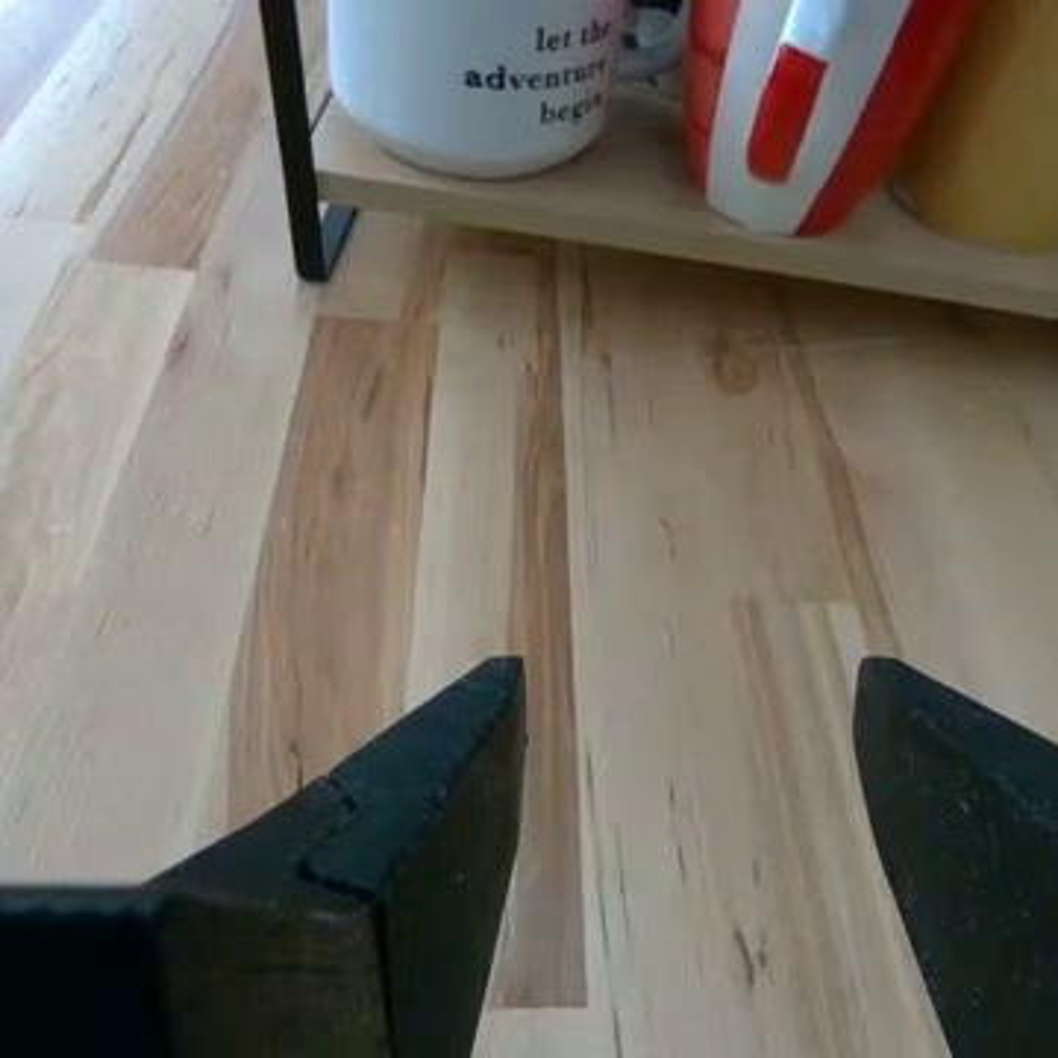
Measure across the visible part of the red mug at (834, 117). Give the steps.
Real span ≈ 7.6 cm
Edge pixels: (689, 117), (918, 117)
Span in pixels = 918 − 689 = 229 px
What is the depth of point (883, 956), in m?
0.22
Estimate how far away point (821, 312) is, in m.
0.39
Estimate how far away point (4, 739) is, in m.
0.22
